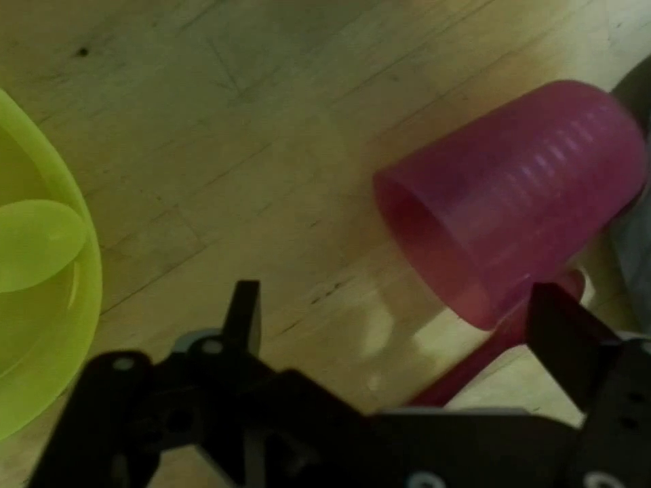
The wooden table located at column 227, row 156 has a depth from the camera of 205 mm.
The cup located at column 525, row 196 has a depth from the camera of 174 mm.
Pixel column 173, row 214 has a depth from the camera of 209 mm.
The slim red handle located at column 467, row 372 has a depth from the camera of 286 mm.
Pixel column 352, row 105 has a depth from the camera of 209 mm.
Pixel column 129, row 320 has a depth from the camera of 225 mm.
